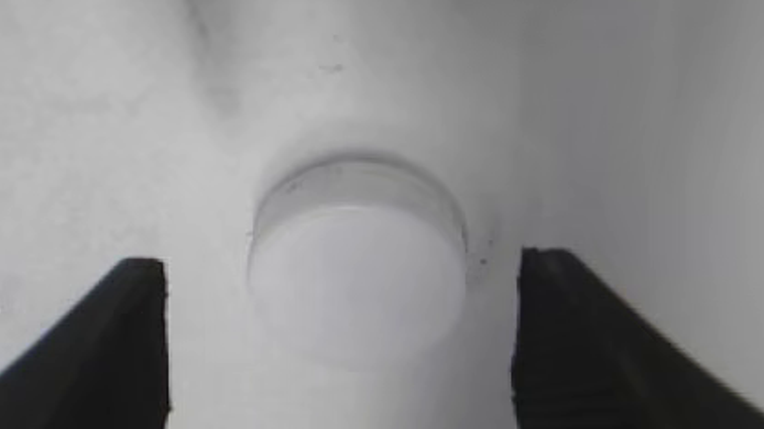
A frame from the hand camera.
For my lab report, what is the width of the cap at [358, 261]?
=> 3.8 cm.
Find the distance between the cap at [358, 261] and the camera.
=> 15.5 cm.
